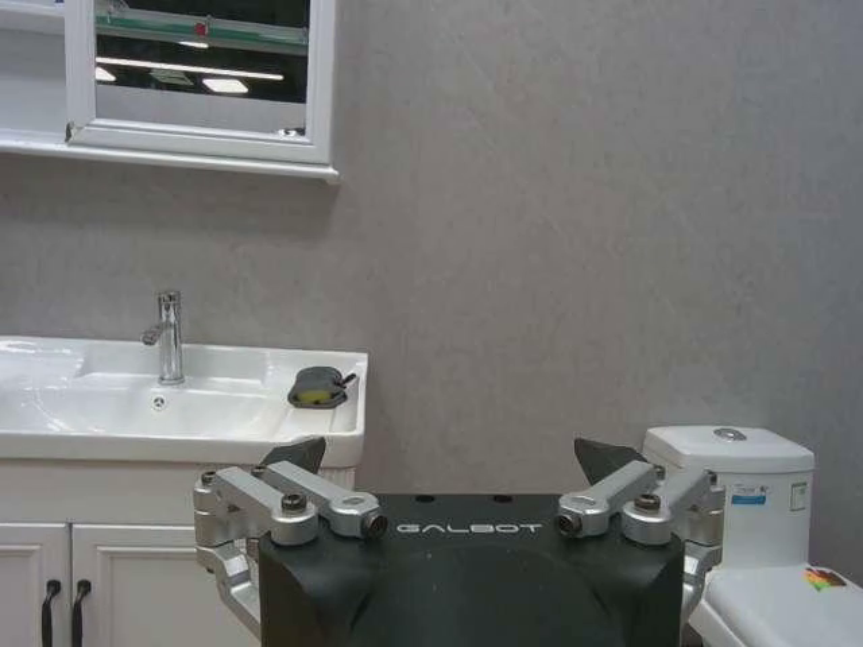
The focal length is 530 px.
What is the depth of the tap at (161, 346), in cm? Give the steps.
Real size ≈ 18.3 cm
Edge pixels: (159, 293), (163, 384)
Size in the image = √((163 − 159)² + (384 − 293)²) = 91 px
Depth = focal length × real size ÷ size in the image = 530 × 18.3 ÷ 91 = 106.6 cm
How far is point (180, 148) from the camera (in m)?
0.93
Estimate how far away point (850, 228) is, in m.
1.14
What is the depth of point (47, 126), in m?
1.03
